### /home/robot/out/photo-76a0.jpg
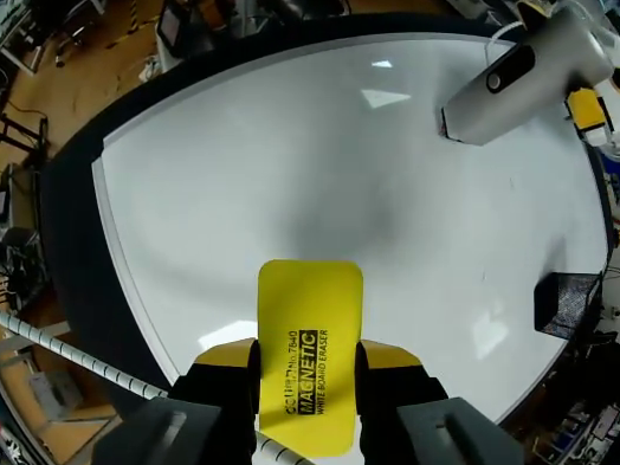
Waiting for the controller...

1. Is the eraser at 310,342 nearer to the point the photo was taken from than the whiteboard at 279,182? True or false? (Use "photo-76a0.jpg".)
True.
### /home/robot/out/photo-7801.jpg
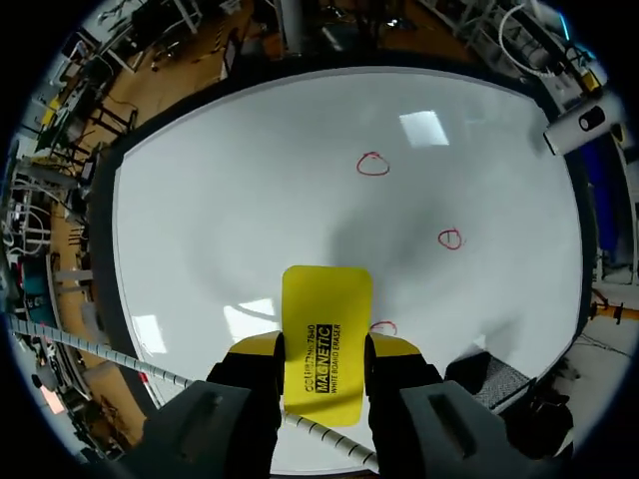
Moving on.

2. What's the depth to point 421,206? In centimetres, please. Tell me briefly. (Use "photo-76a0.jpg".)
The z-distance from the camera to point 421,206 is 22.2 centimetres.
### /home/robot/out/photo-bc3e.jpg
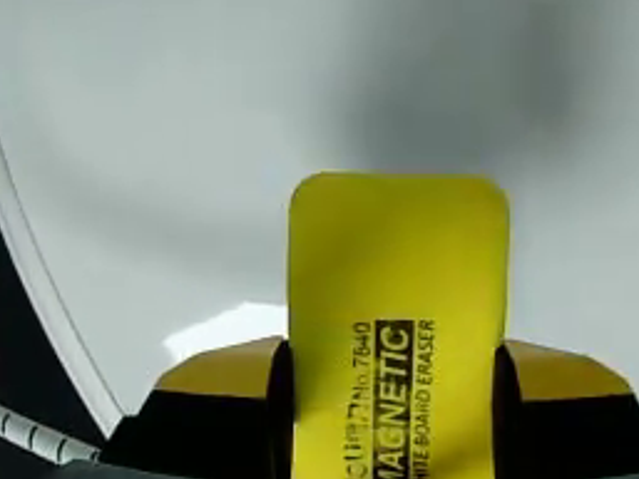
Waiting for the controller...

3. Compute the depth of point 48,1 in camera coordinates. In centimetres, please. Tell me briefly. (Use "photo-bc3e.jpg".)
The range from the camera to point 48,1 is 20.4 centimetres.
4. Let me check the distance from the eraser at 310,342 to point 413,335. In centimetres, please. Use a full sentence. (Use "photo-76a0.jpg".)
Taking depth into account, the eraser at 310,342 and point 413,335 are 16.3 centimetres apart.
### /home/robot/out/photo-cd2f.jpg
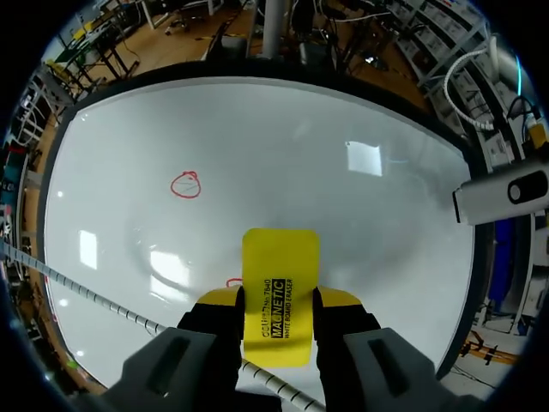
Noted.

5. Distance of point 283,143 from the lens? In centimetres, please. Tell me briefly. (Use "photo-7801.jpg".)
The distance between the lens and point 283,143 is 20.3 centimetres.
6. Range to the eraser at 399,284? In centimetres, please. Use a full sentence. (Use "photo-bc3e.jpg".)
The distance from the camera to the eraser at 399,284 is 10.2 centimetres.
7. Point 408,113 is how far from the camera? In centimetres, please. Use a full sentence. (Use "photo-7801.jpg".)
Relative to the camera, point 408,113 sits at a depth of 20.2 centimetres.
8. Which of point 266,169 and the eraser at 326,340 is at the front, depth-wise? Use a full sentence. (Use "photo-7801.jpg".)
Checking point 266,169 against the eraser at 326,340, the one with less depth is the eraser at 326,340.
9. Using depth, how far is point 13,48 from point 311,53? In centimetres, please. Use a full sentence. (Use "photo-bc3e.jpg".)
In the real scene, point 13,48 and point 311,53 are separated by 14.6 centimetres, point to point.
